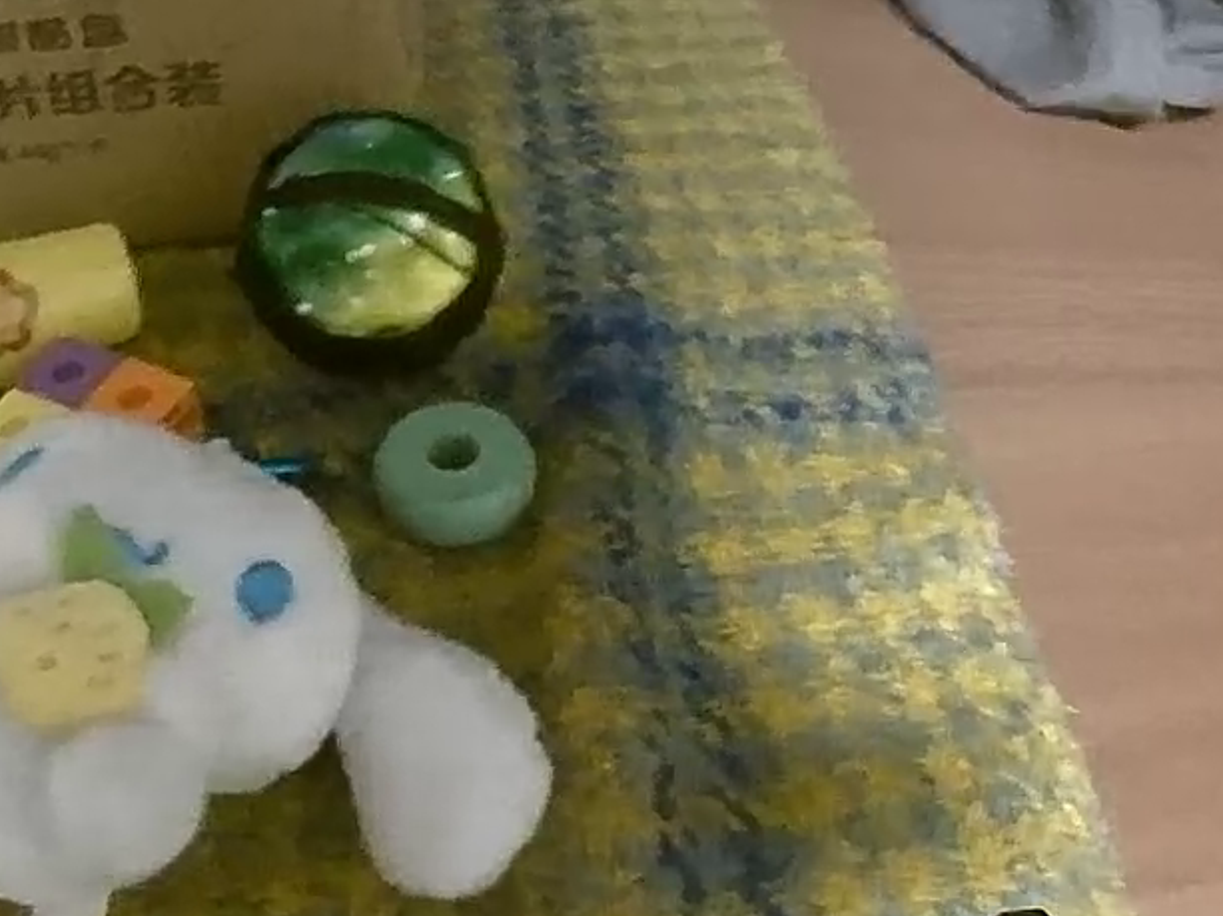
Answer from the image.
(1) Tallying items from right to left across the image, does the green-black ball get tallied before the white dog plush?
Solution: yes
(2) With a depth crop keeping only points farther than some threshold, which of the white dog plush or the yellow cup could be kept while the other is removed?
Solution: the yellow cup
(3) In a Ken Burns effect going from the white dog plush to the green-black ball, does the view drift left or right?
Solution: right
(4) After rotating the image 180 degrees, would the white dog plush be shown higher than the yellow cup?
Solution: yes
(5) If the camera pans steadily, which direction, right or left, makes the yellow cup drop out of view soonest?
Solution: right
(6) Where should a highlight box go to cover the yellow cup, right or left?
Solution: left
